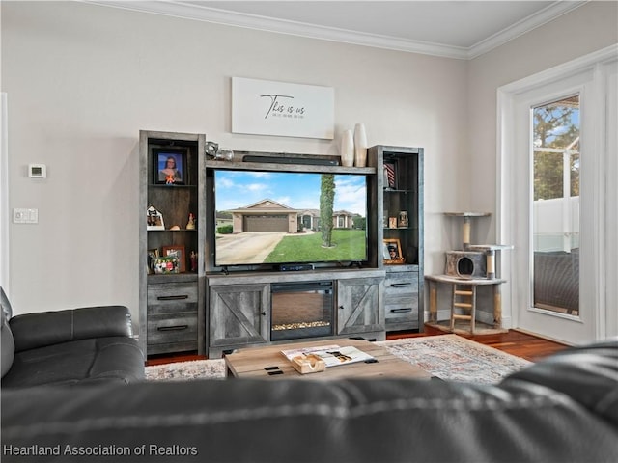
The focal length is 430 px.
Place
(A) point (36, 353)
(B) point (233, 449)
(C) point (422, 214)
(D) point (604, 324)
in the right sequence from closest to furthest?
(B) point (233, 449)
(A) point (36, 353)
(D) point (604, 324)
(C) point (422, 214)

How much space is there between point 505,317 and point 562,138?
72.3 inches

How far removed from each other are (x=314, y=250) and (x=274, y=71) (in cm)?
175

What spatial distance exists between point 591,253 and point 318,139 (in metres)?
2.62

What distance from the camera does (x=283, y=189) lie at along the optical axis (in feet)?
12.9

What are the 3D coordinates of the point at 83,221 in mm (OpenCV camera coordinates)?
(-1877, -84, 3621)

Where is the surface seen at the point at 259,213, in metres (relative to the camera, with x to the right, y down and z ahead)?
(-0.44, -0.16, 3.86)

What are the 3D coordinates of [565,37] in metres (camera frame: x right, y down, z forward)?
(2.24, -1.70, 3.79)

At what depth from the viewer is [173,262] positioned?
3715mm

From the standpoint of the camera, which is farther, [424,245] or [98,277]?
[424,245]

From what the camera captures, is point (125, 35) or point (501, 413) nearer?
point (501, 413)

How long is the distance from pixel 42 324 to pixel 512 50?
462 centimetres

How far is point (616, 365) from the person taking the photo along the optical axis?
0.43 meters

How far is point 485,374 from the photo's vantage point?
3.03 metres

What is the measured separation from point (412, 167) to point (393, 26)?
54.3 inches

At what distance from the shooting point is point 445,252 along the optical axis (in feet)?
15.6

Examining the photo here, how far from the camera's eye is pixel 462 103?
4.92 meters

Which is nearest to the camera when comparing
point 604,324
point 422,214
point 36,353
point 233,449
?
point 233,449

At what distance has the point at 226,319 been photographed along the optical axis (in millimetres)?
3539

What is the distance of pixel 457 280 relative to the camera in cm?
427

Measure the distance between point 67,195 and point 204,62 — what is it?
5.44 feet

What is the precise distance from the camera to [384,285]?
13.4ft

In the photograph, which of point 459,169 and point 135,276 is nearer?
point 135,276
